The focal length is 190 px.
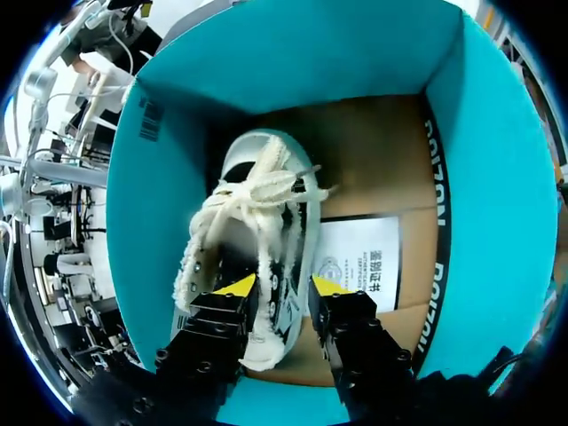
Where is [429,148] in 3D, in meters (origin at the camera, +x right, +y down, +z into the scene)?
(0.161, -0.069, 0.154)

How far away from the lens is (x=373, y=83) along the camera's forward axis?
0.15 m

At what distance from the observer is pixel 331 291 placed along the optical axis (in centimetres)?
9.6

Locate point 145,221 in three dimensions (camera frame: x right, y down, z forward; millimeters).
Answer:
(-113, 9, 122)

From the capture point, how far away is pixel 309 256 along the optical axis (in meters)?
0.17

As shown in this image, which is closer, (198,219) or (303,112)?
(198,219)

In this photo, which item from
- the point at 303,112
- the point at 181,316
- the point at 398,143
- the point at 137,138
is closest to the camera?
the point at 137,138

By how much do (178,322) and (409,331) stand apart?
0.838ft

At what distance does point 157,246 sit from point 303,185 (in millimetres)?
135

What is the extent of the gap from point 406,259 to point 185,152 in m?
0.26

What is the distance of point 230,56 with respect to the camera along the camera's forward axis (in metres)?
0.11

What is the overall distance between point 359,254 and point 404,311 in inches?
3.72

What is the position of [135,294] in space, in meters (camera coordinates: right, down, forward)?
(-0.116, 0.065, 0.100)

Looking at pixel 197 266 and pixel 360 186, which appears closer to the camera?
pixel 197 266

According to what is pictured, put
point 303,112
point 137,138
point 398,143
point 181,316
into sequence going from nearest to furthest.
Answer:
point 137,138
point 181,316
point 398,143
point 303,112

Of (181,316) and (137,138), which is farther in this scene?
(181,316)

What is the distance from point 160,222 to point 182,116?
0.12m

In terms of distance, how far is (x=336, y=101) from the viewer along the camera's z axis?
191 millimetres

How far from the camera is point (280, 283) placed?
0.14 meters

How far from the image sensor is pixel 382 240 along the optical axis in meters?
0.18

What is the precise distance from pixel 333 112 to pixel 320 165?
0.07 m

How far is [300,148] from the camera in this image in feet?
0.57

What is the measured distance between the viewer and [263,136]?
0.527 ft
